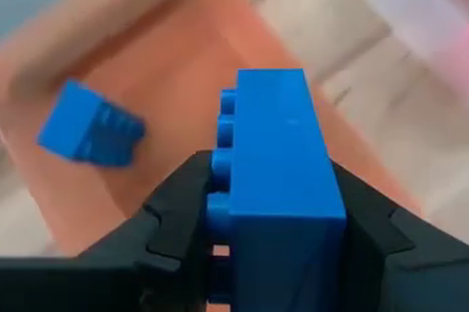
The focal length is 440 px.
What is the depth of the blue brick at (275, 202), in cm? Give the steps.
True size ≈ 2.4 cm
Opposite edges: (208, 202), (343, 202)
Size in the image = 343 - 208 = 135 px
Distance = focal length · true size / size in the image = 440 · 2.4 / 135 = 7.8 cm
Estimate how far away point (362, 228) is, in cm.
6.9
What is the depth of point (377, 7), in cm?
24.8
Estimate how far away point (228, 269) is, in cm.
7.7
